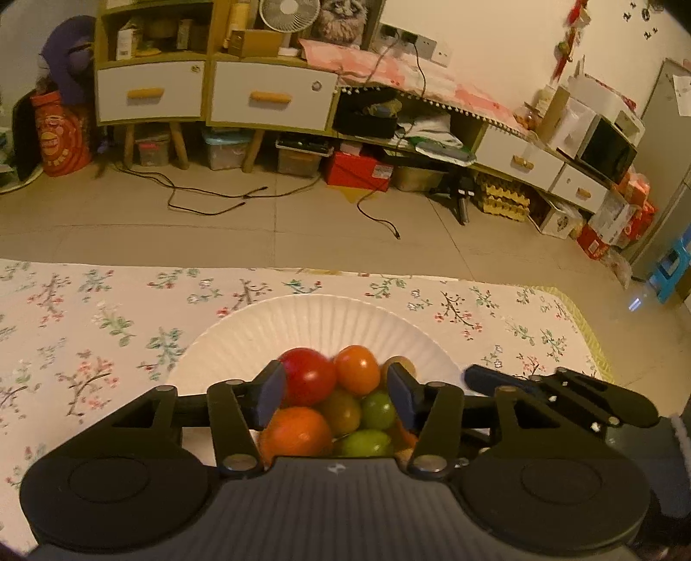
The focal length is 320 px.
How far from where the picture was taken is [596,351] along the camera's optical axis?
342 millimetres

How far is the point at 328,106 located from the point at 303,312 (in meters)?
0.854

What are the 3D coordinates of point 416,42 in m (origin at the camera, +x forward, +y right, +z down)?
(0.896, 0.298, -0.940)

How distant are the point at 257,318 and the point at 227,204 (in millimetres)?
774

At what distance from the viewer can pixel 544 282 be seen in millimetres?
1058

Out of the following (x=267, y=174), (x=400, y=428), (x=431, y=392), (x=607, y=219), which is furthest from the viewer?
(x=607, y=219)

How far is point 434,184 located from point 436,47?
1.889 ft

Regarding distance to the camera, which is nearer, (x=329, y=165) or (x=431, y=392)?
(x=431, y=392)

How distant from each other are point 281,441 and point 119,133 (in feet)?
3.854

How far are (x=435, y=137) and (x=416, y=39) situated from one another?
0.423 metres

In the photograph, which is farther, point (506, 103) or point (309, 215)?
point (506, 103)

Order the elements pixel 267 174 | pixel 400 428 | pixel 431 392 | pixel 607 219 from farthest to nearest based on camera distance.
pixel 607 219 → pixel 267 174 → pixel 400 428 → pixel 431 392

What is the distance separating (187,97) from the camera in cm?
74.5

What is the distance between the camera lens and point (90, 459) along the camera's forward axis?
0.161ft

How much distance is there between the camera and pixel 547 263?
3.780ft

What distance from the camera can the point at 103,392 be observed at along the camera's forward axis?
0.181m

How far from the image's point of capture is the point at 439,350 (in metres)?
0.230

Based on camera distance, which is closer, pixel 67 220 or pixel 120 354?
pixel 120 354

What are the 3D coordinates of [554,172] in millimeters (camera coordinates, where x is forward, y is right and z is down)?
(1082, 947, -532)

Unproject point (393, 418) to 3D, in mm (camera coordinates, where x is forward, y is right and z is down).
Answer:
(195, 37, 79)

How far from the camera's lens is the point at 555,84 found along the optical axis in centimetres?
97.6

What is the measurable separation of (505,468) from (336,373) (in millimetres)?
155

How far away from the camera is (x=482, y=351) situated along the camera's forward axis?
0.287 meters
